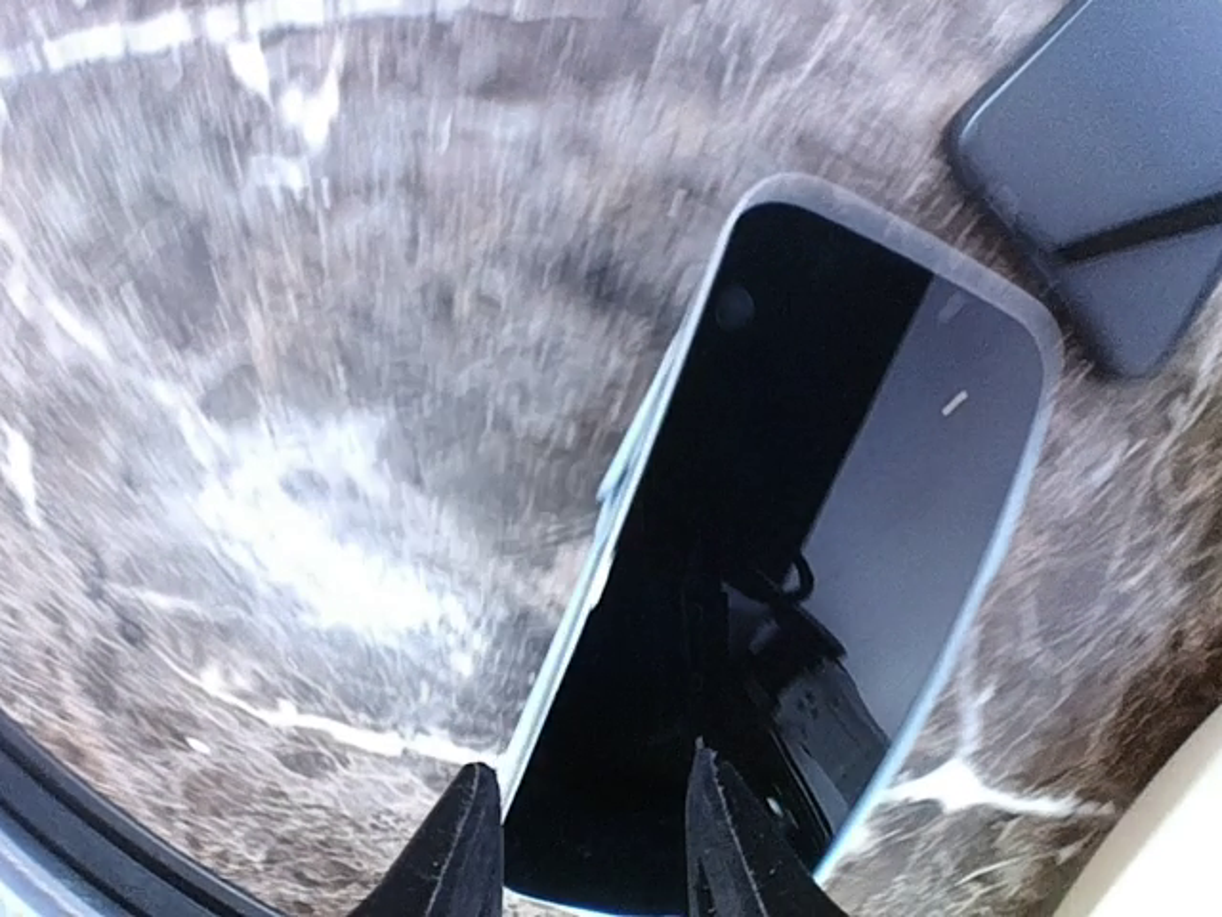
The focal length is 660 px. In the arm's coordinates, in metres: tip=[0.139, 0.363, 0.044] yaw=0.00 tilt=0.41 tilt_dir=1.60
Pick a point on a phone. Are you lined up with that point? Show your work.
Phone: at (1089, 148)
Where the gripper would land: (598, 715)
Gap right in the image ≈ 0.113 m
Gap up in the image ≈ 0.122 m
Image right, in the arm's axes = (cos(yaw), sin(yaw)) = (cos(0.00), sin(0.00)) = (1.000, 0.000)
Image up, in the arm's axes = (-sin(yaw), cos(yaw)) = (0.000, 1.000)
Move = gap right * image right + gap up * image up = 0.113 * (1.000, 0.000) + 0.122 * (0.000, 1.000) = (0.113, 0.122) m
Target = tip + move = (0.139, 0.363) + (0.113, 0.122) = (0.252, 0.485) m
Length of the move = sqrt(0.113^2 + 0.122^2) = 0.166 m
Lined up (within 0.02 m)? 0.166 >= 0.02, so no
